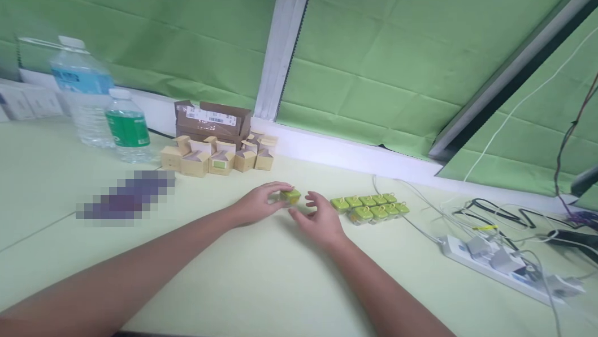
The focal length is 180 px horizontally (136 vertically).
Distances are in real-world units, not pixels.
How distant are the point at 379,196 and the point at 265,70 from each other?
25.80 inches

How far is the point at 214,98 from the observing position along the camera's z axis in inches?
28.74

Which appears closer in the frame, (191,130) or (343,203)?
(343,203)

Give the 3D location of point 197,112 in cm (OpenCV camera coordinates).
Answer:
(-27.1, -19.9, 49.5)

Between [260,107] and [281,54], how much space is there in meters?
0.236

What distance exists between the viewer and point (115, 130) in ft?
1.445

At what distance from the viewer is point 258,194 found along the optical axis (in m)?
0.386

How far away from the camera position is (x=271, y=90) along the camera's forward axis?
0.635m

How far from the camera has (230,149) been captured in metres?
0.526

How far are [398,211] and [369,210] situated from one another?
10.6cm

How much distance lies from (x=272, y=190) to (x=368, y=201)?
27.8cm

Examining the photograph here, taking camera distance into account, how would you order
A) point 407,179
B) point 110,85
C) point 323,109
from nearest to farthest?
point 110,85, point 323,109, point 407,179

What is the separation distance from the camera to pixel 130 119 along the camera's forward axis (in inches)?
17.22

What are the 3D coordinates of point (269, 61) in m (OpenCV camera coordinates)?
(-0.096, -0.463, 0.567)

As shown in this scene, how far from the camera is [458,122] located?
667 millimetres

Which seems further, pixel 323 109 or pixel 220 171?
pixel 323 109

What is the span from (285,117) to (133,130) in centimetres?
45.2

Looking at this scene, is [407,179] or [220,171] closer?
[220,171]

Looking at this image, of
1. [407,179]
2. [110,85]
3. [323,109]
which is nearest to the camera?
[110,85]

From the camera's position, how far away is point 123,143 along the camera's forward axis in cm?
46.8

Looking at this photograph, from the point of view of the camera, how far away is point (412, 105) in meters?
0.648

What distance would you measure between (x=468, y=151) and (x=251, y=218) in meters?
0.841

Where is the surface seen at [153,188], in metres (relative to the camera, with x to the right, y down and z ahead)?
(-0.339, 0.060, 0.460)
